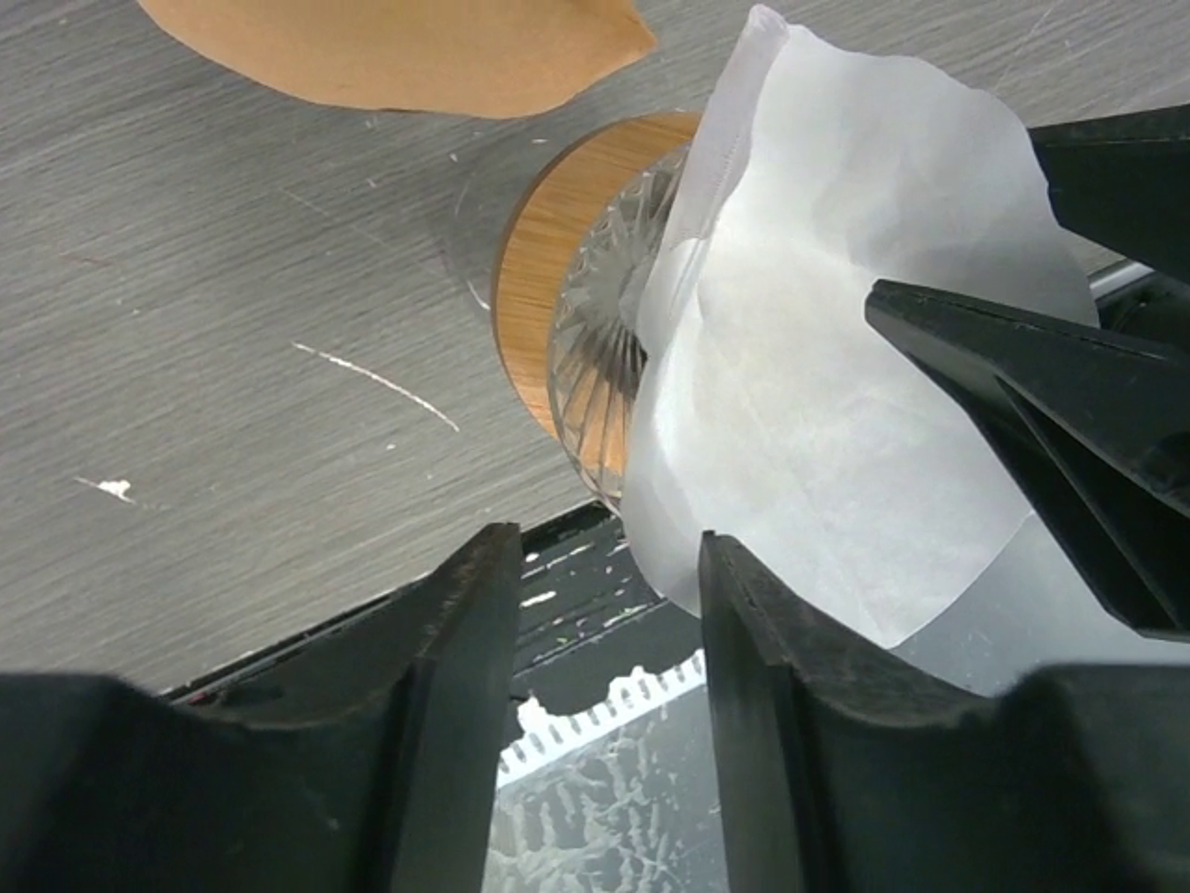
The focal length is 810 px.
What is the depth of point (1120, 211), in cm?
14.4
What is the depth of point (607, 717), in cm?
45.4
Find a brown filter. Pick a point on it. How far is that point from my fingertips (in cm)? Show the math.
Where the fingertips would meet: pixel (603, 548), depth ≈ 14.9 cm
Brown filter: pixel (467, 56), depth ≈ 12.5 cm
Forward = object depth - fingertip depth = 12.5 - 14.9 = -2.4 cm
Right of the fingertips ≈ -2.1 cm
Down from the fingertips ≈ -7.9 cm
Distance = √(forward² + right² + down²) = √((-2.4)² + (-2.1)² + (-7.9)²) = 8.5 cm
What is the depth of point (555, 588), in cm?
41.7
